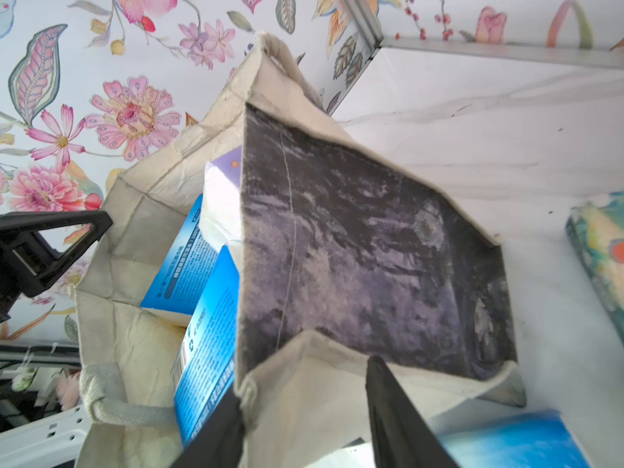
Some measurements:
How far away does the dark picture panel at (353, 250) sit from the point where this was shot? Tell me briefly. Answer: Somewhere near 15.8 centimetres.
Could you estimate how far point (578, 175) is from the camera? Tell me briefly. Answer: About 26.9 centimetres.
what depth is point (604, 400) at
Tell me briefly. Answer: Somewhere near 21.3 centimetres.
